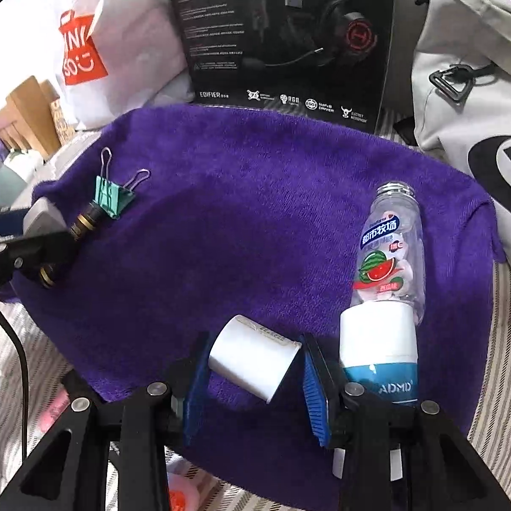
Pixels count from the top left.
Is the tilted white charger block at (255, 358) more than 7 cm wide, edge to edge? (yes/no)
No.
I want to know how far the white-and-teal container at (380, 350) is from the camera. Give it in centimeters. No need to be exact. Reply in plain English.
The range from the camera to the white-and-teal container at (380, 350) is 9 cm.
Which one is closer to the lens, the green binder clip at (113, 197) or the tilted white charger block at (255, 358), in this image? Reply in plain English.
When the green binder clip at (113, 197) and the tilted white charger block at (255, 358) are compared by distance to the camera, the closer is the tilted white charger block.
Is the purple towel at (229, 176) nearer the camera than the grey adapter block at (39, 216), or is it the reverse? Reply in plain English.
Out of the purple towel at (229, 176) and the grey adapter block at (39, 216), closest to the camera is the grey adapter block.
